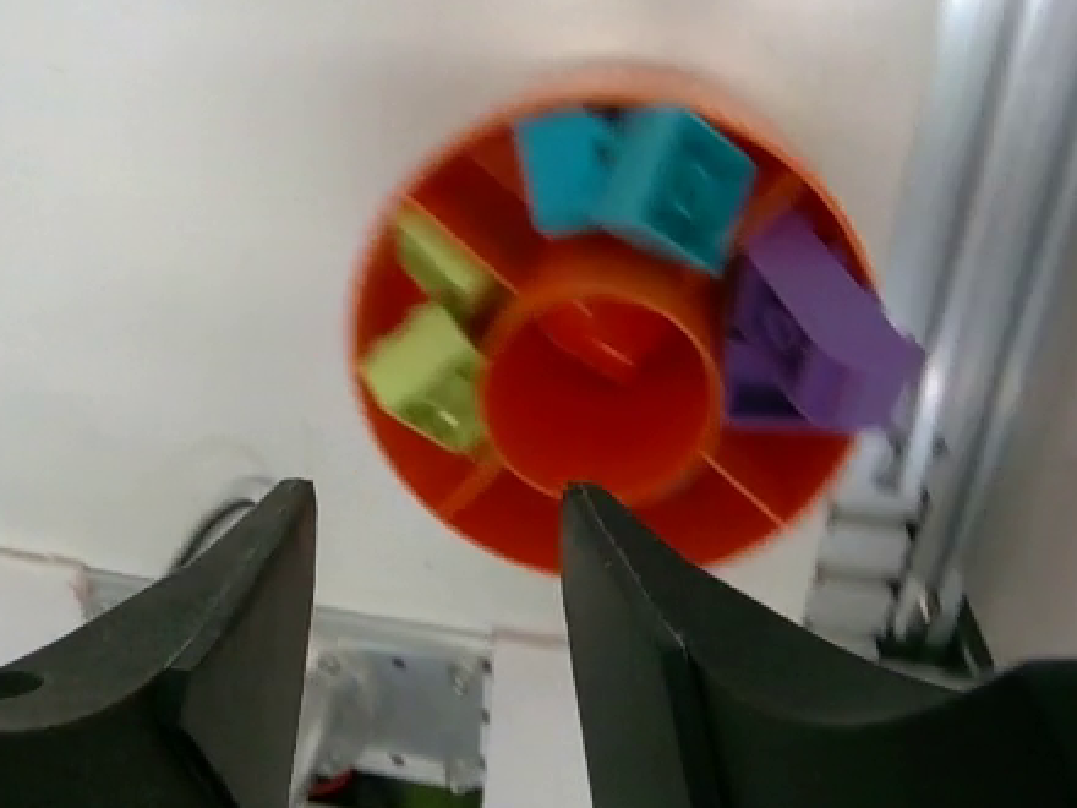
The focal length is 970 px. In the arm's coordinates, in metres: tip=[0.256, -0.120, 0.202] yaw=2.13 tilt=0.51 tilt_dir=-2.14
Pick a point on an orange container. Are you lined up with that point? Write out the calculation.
Orange container: at (618, 407)
Going straight down, the gripper lands at: (536, 289)
Offset right in the picture ≈ 0.021 m
Offset up in the picture ≈ -0.050 m
Picture right, in the arm's axes = (cos(yaw), sin(yaw)) = (cos(2.13), sin(2.13)) = (-0.531, 0.848)
Picture up, in the arm's axes = (-sin(yaw), cos(yaw)) = (-0.848, -0.531)
Move = offset right * picture right + offset up * picture up = 0.021 * (-0.531, 0.848) + (-0.050) * (-0.848, -0.531) = (0.031, 0.044) m
New position = tip + move = (0.256, -0.120) + (0.031, 0.044) = (0.287, -0.076) m
Length of the move = sqrt(0.031^2 + 0.044^2) = 0.054 m
Lined up (within 0.02 m)? 0.054 >= 0.02, so no
